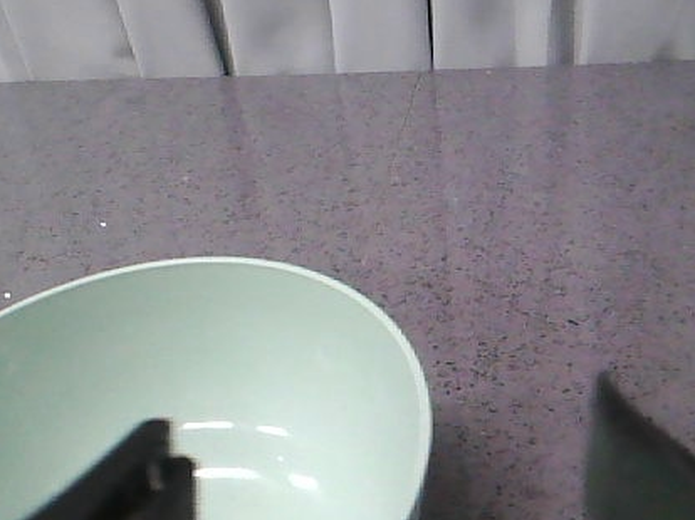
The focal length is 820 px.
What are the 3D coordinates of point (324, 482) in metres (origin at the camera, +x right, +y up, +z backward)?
(-0.009, -0.090, -0.336)

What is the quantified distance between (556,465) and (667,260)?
16.8cm

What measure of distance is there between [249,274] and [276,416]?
65 mm

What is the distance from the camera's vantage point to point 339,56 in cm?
73.7

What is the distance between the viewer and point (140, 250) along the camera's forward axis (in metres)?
0.53

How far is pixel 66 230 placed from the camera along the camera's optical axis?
1.829ft

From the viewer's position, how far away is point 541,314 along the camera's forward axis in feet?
1.45

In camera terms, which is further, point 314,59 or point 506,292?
point 314,59

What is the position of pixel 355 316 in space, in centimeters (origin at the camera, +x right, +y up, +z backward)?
(0.3, -2.1, -31.0)

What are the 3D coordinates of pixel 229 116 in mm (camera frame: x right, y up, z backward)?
(-98, 119, -684)

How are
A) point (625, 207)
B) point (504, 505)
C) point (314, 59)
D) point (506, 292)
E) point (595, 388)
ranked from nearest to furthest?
point (504, 505)
point (595, 388)
point (506, 292)
point (625, 207)
point (314, 59)

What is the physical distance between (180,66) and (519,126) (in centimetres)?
32.9

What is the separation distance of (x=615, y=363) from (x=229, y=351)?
188 millimetres

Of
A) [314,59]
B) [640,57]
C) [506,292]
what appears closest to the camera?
[506,292]

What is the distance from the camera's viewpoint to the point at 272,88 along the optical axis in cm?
72.5

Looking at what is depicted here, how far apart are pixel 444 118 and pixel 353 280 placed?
8.60 inches

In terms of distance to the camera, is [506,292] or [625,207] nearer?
[506,292]

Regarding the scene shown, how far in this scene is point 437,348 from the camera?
427 mm

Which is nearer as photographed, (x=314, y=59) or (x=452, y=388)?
(x=452, y=388)

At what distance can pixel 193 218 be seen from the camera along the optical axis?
21.81 inches

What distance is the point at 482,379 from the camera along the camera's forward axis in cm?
40.4

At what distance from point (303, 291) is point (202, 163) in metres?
0.32

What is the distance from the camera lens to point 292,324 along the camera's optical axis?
33.7 cm
